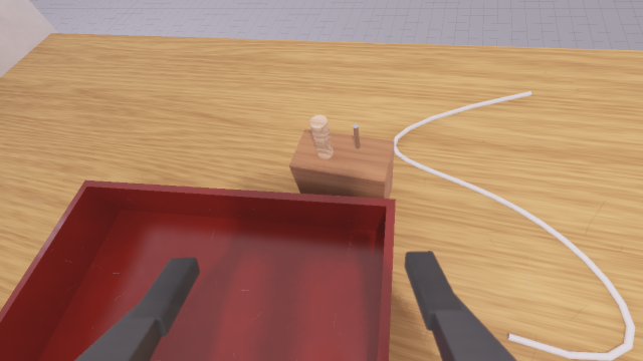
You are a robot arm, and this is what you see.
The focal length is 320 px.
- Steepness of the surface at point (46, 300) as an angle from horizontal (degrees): 90
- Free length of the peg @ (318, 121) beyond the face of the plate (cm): 4
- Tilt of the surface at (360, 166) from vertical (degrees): 90
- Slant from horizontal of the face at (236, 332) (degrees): 0
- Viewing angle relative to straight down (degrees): 34
